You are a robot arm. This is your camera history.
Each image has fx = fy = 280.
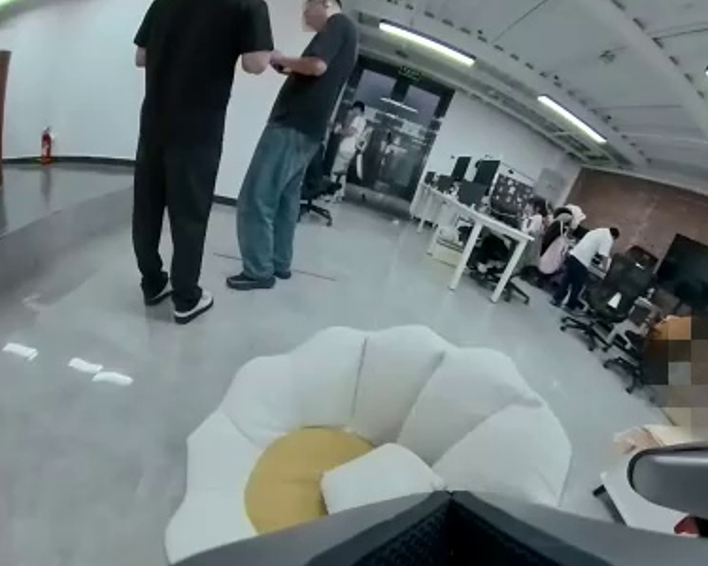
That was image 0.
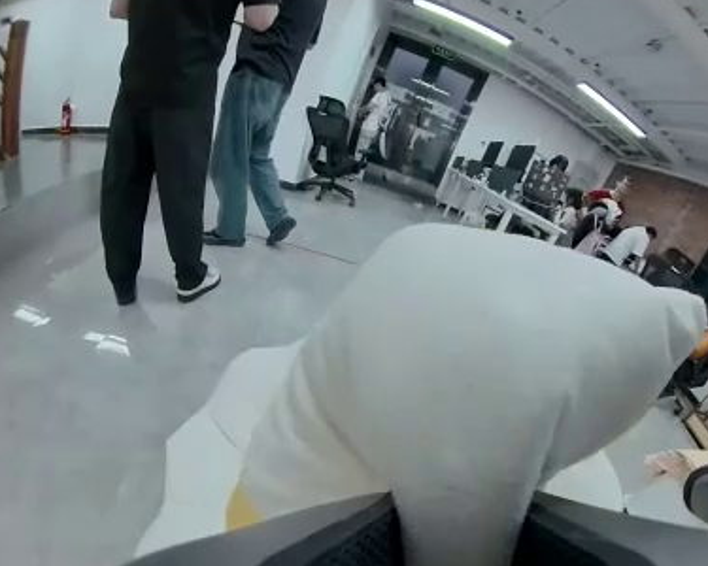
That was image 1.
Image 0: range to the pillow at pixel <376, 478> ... 47 centimeters
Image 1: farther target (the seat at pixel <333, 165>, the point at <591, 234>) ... the seat at pixel <333, 165>
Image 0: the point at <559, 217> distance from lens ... 239 centimeters
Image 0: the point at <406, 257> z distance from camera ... 312 centimeters
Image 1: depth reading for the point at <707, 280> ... 159 centimeters
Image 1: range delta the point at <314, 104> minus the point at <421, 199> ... -203 centimeters
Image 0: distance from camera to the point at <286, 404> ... 70 centimeters
